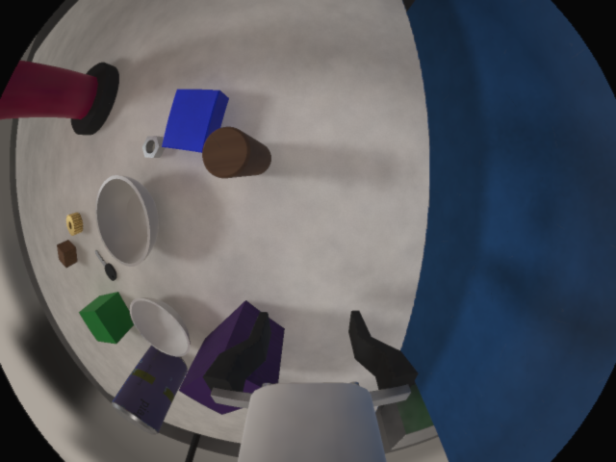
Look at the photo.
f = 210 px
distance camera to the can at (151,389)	0.14 m.
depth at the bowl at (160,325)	0.20 m.
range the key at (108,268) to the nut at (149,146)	0.17 m.
